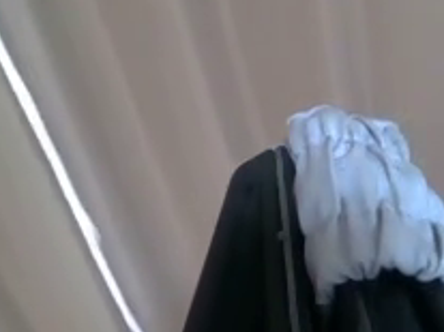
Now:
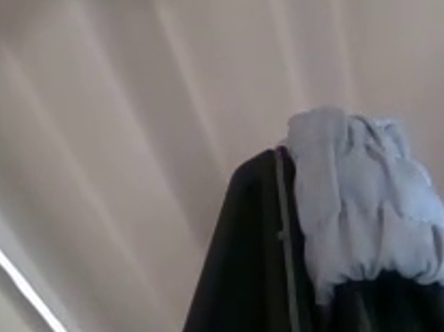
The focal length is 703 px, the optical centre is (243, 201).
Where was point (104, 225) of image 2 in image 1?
[140, 137]
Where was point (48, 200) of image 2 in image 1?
[95, 97]
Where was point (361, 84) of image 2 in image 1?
[375, 19]
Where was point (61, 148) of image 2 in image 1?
[109, 49]
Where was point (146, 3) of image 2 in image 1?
out of view
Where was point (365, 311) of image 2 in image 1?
on the gripper
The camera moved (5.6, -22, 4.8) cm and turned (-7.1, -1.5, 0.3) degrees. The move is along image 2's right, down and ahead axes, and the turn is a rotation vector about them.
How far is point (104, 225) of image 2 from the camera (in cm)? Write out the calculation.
In image 1: (140, 137)
Lens distortion: small
Corrected for the turn = (140, 137) rotated by (7.1, 1.5, -0.3) degrees = (156, 49)
Parallax in y = 49 − 225 = -176 px
Pixels from centre = 49 − 201 = -152 px
Depth = (focal length × move down − pixels from centre × move ahead) ÷ parallax = (703 × (-22) − (-152) × 4.8) ÷ (-176) = (-15466 − (-729.6)) ÷ (-176) = -14736.4 ÷ (-176) = 83.7 cm
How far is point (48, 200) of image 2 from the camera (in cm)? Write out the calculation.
In image 1: (95, 97)
Lens distortion: small
Corrected for the turn = (95, 97) rotated by (7.1, 1.5, -0.3) degrees = (110, 7)
Parallax in y = 7 − 200 = -193 px
Pixels from centre = 7 − 201 = -194 px
Depth = (focal length × move down − pixels from centre × move ahead) ÷ parallax = (703 × (-22) − (-194) × 4.8) ÷ (-193) = (-15466 − (-931.2)) ÷ (-193) = -14534.8 ÷ (-193) = 75.3 cm
